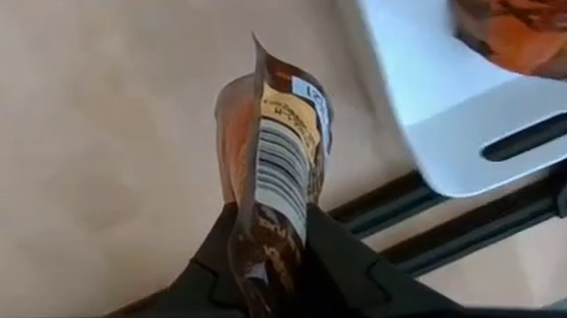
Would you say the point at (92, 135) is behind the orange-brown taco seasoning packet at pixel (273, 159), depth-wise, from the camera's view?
Yes
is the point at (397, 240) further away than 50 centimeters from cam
No
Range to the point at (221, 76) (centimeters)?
Roughly 27.5 centimeters from the viewpoint.
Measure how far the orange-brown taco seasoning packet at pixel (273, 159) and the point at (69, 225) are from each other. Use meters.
Roughly 0.262 meters in a straight line.
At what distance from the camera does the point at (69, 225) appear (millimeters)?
Looks like 295 millimeters.
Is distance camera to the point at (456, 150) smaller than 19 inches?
Yes
